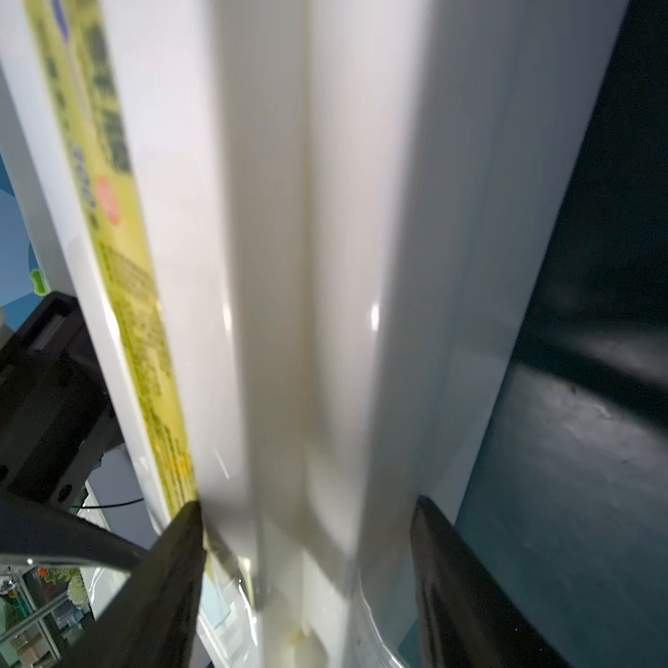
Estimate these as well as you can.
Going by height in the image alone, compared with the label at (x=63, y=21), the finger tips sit lower.
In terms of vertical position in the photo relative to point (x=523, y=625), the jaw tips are further up.
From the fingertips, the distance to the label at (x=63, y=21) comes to 10.4 centimeters.
